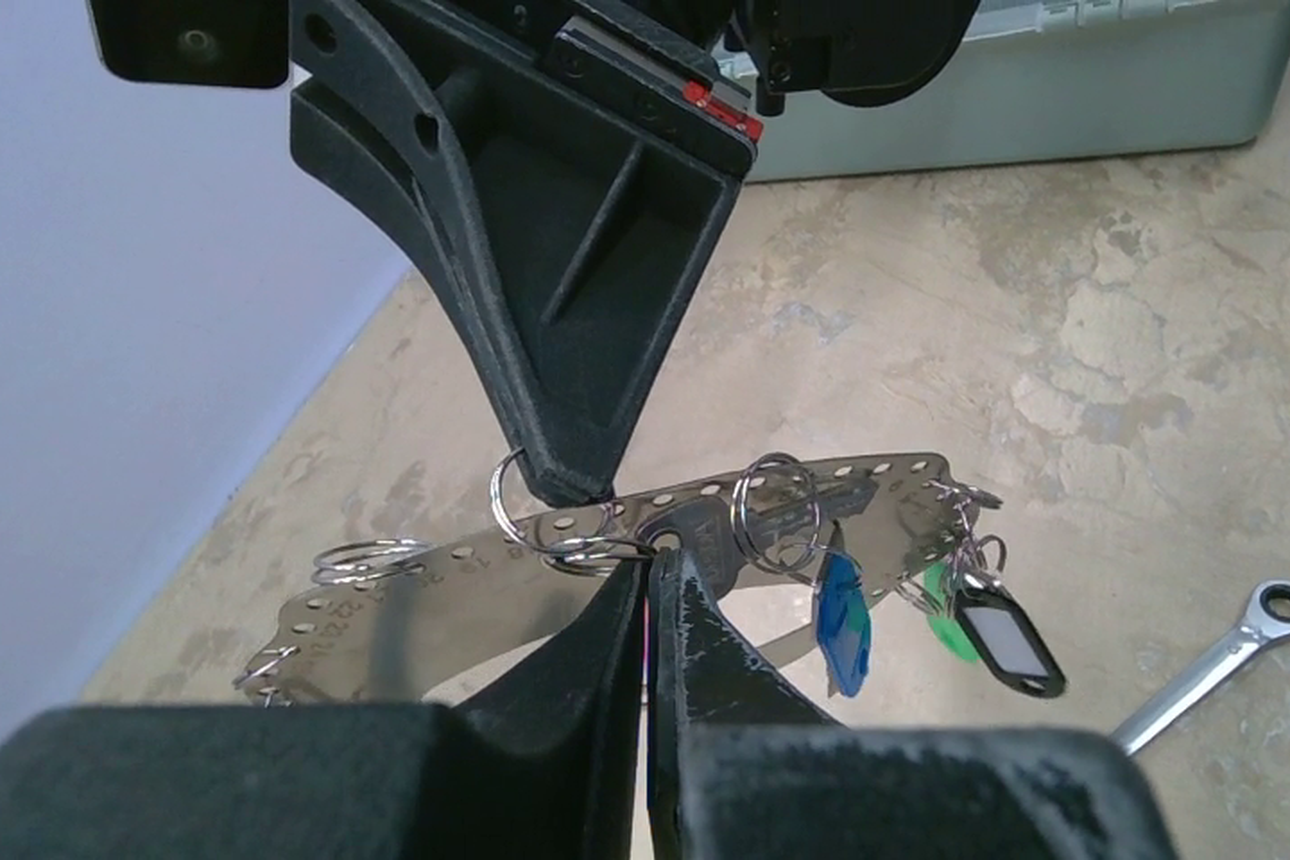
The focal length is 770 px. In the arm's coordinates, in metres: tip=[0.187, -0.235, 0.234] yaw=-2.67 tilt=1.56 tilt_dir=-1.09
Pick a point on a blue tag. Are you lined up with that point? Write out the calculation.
Blue tag: pixel (839, 599)
Spot straight below the gripper: (899, 835)
Offset right in the picture ≈ 0.023 m, after correcting for the viewing angle (in raw pixels, the point is left of the landing spot)
Offset up in the picture ≈ 0.013 m
Picture right, in the arm's axes = (cos(yaw), sin(yaw)) = (cos(-2.67), sin(-2.67)) = (-0.891, -0.454)
Picture up, in the arm's axes = (-sin(yaw), cos(yaw)) = (0.454, -0.891)
Move = offset right * picture right + offset up * picture up = 0.023 * (-0.891, -0.454) + 0.013 * (0.454, -0.891) = (-0.015, -0.022) m
New position = tip + move = (0.187, -0.235) + (-0.015, -0.022) = (0.172, -0.257) m
Distance to move = sqrt((-0.015)^2 + (-0.022)^2) = 0.027 m
Lined up (within 0.02 m)? 0.027 >= 0.02, so no
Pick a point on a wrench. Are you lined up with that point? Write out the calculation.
Wrench: pixel (1283, 610)
Spot straight below the gripper: (899, 835)
Offset right in the picture ≈ 0.162 m
Offset up in the picture ≈ 0.064 m
Picture right, in the arm's axes = (cos(yaw), sin(yaw)) = (cos(-2.67), sin(-2.67)) = (-0.891, -0.454)
Picture up, in the arm's axes = (-sin(yaw), cos(yaw)) = (0.454, -0.891)
Move = offset right * picture right + offset up * picture up = 0.162 * (-0.891, -0.454) + 0.064 * (0.454, -0.891) = (-0.115, -0.131) m
New position = tip + move = (0.187, -0.235) + (-0.115, -0.131) = (0.072, -0.366) m
Distance to move = sqrt((-0.115)^2 + (-0.131)^2) = 0.174 m
Lined up (within 0.02 m)? 0.174 >= 0.02, so no
